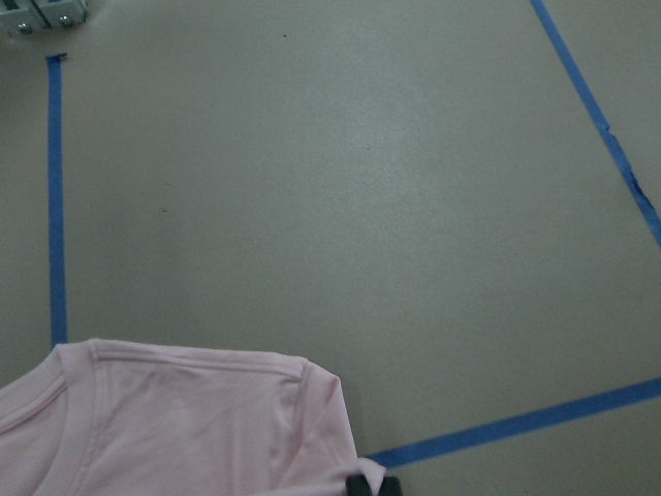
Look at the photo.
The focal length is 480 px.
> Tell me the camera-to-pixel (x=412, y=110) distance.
0.36 metres
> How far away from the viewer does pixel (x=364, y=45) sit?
0.39 metres
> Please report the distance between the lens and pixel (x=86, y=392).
0.28 metres
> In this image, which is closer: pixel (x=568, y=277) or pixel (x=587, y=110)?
Pixel (x=568, y=277)
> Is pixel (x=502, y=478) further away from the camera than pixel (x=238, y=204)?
No
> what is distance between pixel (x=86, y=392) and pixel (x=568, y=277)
0.31 metres
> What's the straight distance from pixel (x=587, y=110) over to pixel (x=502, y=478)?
0.27 metres
